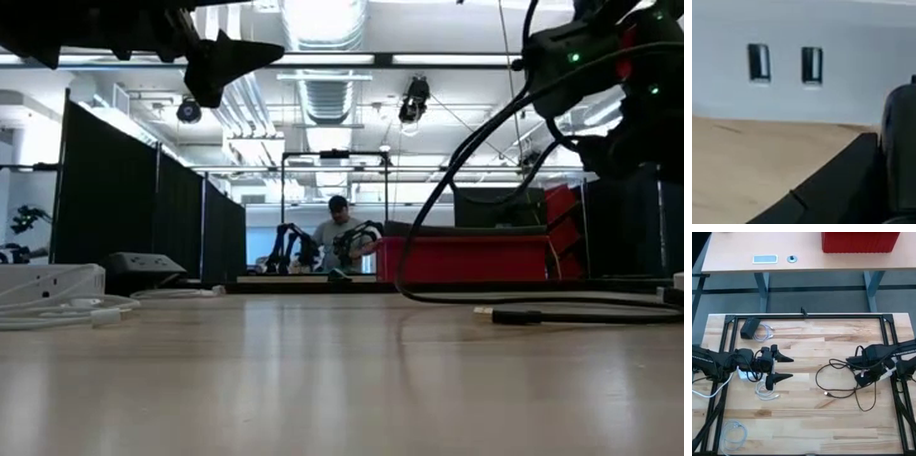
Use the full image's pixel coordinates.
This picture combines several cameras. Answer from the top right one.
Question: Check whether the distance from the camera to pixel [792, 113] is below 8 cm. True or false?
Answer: False

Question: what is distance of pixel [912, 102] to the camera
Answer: Maybe 9.6 cm.

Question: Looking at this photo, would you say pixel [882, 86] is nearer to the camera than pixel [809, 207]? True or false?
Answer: False

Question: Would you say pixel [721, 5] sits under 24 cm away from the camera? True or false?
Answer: True

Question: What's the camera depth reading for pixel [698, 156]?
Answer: 19.4 cm.

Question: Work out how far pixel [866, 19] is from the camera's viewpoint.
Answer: It's roughly 11.7 cm from the lens.

